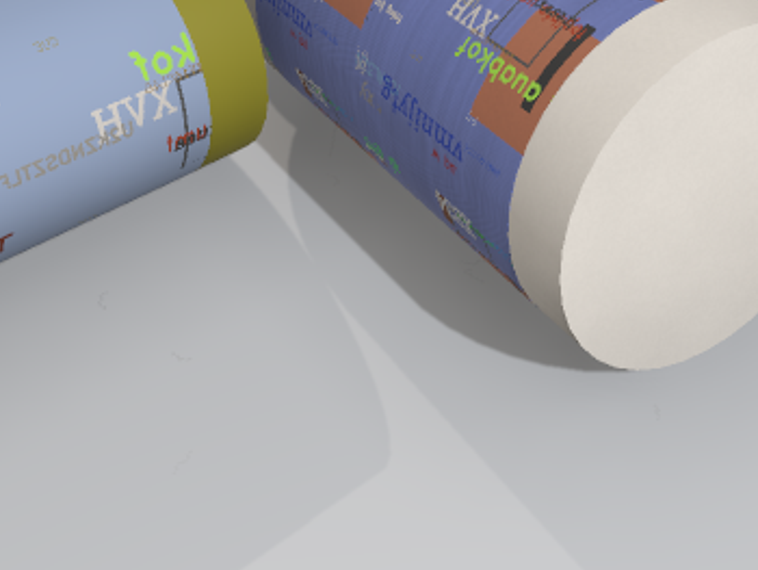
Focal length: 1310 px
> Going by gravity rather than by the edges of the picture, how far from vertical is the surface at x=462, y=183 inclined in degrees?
2
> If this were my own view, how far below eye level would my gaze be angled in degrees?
39
